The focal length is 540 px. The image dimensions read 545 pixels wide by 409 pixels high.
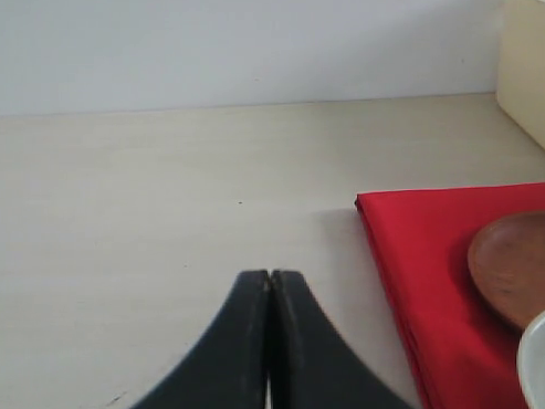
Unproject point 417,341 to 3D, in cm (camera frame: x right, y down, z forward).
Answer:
(8.3, 7.8, 32.3)

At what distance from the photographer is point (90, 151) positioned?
0.587 m

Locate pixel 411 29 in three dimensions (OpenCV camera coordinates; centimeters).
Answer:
(16.2, -20.4, 62.5)

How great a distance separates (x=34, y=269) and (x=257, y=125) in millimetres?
297

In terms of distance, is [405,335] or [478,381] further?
[405,335]

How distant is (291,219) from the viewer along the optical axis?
18.46 inches

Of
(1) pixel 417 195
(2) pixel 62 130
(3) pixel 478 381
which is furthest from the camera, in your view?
(2) pixel 62 130

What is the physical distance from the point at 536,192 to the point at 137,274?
1.063ft

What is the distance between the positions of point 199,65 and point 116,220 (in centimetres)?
24.9

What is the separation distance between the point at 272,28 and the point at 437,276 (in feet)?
1.219

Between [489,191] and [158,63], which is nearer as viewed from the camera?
[489,191]

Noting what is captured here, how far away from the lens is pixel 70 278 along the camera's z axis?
417 millimetres

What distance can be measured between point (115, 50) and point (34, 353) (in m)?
0.386

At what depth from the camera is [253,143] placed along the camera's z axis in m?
0.592

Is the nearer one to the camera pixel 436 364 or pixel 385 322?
pixel 436 364

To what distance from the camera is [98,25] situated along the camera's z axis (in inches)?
24.01

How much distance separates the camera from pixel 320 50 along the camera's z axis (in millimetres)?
635

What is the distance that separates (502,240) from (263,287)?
325mm

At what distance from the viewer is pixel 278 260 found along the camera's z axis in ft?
1.388

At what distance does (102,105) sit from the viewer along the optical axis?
66.8cm

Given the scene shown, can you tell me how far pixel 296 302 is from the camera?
4.01 inches

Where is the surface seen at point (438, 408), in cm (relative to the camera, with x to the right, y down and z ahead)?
(8.5, 10.4, 29.2)

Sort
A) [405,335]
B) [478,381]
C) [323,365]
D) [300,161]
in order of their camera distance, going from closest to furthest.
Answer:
[323,365], [478,381], [405,335], [300,161]
